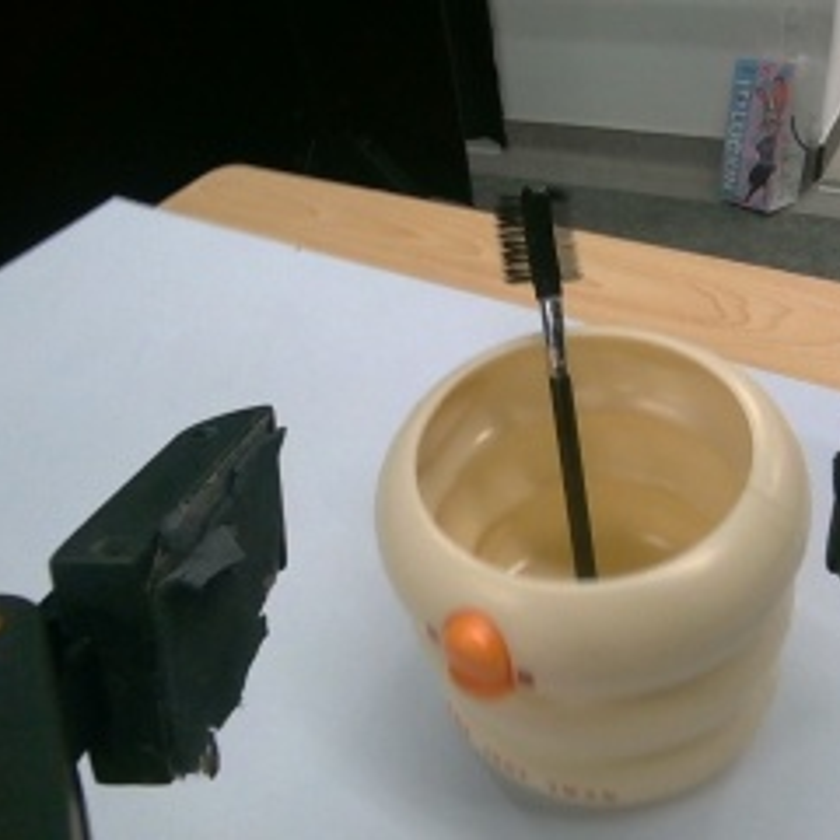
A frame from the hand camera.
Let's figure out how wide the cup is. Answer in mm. 90 mm
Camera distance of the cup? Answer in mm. 151 mm
